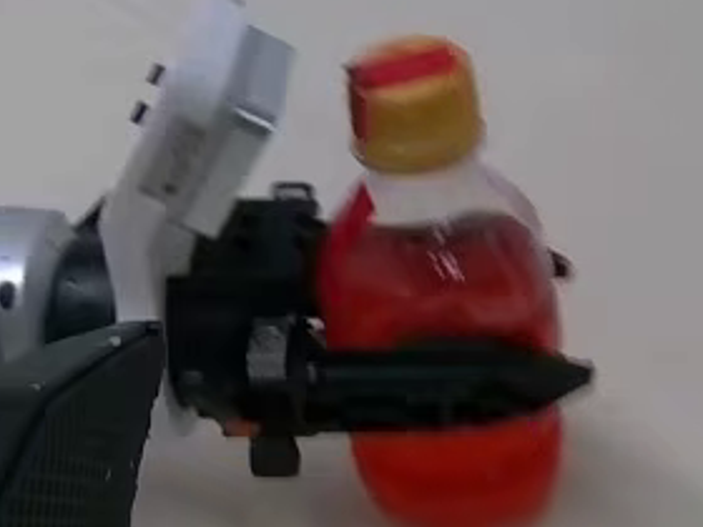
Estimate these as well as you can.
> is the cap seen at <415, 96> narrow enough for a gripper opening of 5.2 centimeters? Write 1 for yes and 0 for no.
1
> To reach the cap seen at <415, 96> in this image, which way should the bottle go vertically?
Up.
